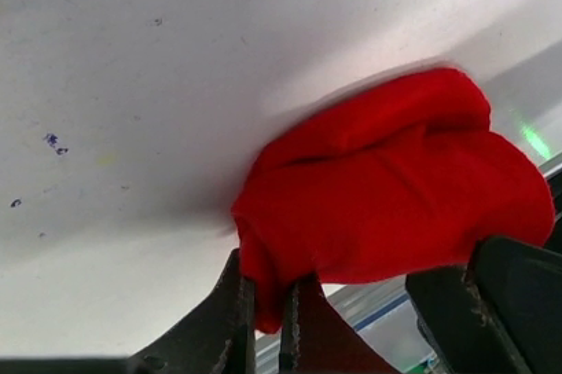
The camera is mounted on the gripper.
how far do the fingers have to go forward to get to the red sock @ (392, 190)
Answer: 0.5 cm
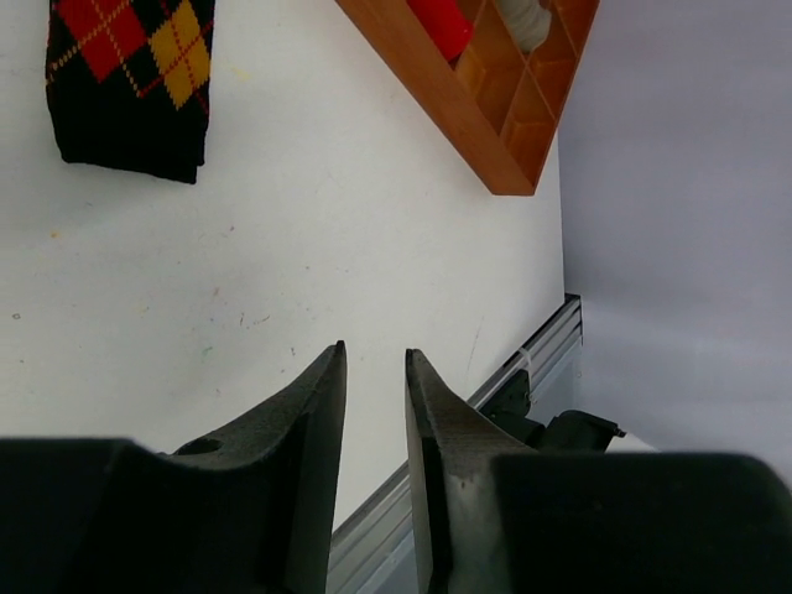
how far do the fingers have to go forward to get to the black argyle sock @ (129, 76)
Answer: 16.2 cm
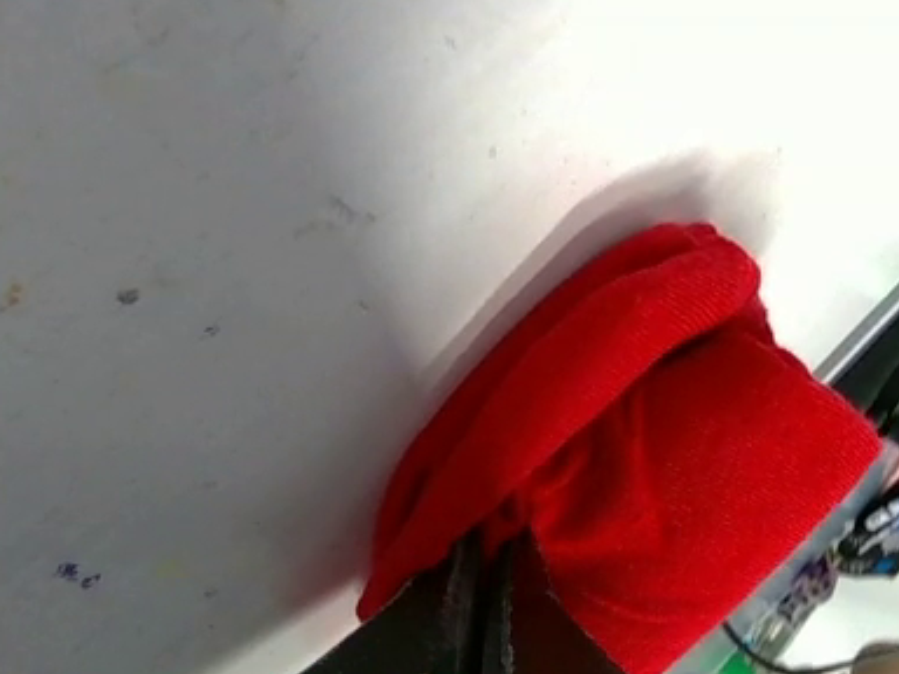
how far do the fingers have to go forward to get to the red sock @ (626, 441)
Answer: 0.5 cm
